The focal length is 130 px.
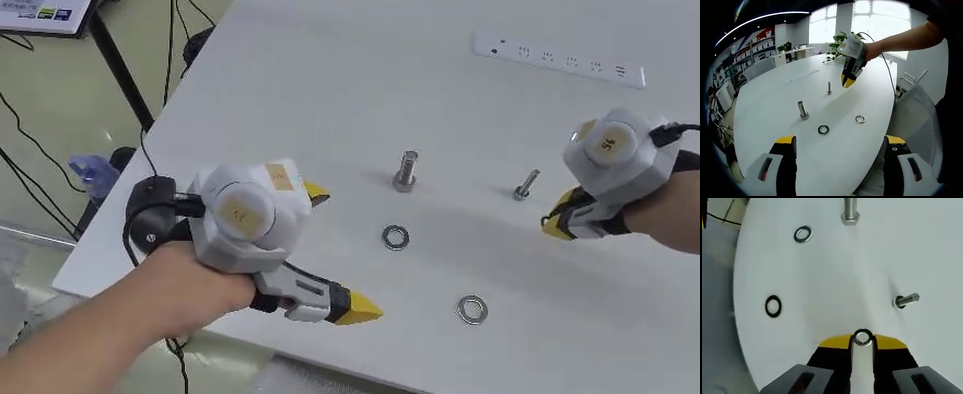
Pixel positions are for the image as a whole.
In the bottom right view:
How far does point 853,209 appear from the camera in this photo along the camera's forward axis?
176mm

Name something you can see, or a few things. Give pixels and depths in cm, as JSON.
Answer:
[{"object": "washer", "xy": [863, 338], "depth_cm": 12.6}, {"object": "small bolt", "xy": [906, 300], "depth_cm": 14.0}]

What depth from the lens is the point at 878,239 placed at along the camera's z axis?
0.195m

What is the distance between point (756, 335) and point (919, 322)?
26.3 cm

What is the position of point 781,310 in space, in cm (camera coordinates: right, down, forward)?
(-8.0, 2.4, 19.8)

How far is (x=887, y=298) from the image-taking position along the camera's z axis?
179mm

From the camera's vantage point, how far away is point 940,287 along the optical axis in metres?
0.167

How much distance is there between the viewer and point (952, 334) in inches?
5.94

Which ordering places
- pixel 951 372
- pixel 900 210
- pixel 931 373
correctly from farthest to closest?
pixel 900 210 → pixel 951 372 → pixel 931 373

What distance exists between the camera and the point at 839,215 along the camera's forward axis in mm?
213

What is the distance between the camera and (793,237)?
0.217 meters

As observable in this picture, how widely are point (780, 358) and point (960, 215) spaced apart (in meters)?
0.509

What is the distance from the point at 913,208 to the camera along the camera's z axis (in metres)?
0.197

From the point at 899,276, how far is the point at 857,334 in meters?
0.114

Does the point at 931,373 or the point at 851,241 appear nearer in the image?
the point at 931,373

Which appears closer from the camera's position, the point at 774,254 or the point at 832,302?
the point at 832,302

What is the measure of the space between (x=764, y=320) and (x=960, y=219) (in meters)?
0.484

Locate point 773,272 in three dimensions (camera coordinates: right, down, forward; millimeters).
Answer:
(-103, -36, 211)
